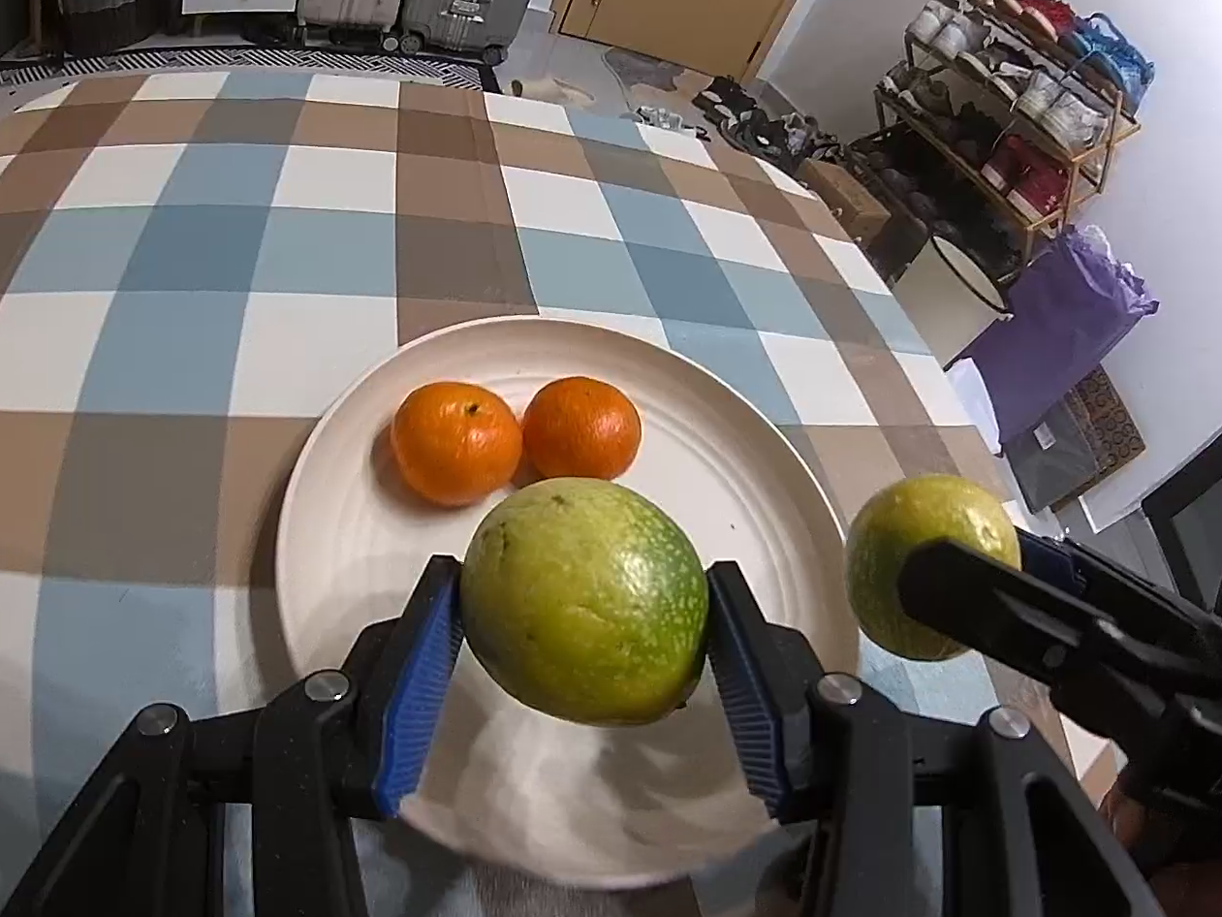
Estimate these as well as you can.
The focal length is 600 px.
Pushing the green speckled fruit at (580,587) to the white plate at (564,802) moves it, in depth from the camera, farther
The horizontal direction the big green fruit at (920,508) must move in the image to reach the white plate at (564,802) is left.
Sliding the white plate at (564,802) over to the big green fruit at (920,508) would move it in the image in this vertical direction: up.
Left/right direction to push the green speckled fruit at (580,587) to the big green fruit at (920,508): right.
Looking at the image, the white plate at (564,802) is positioned relative to the green speckled fruit at (580,587) in this vertical direction: down.
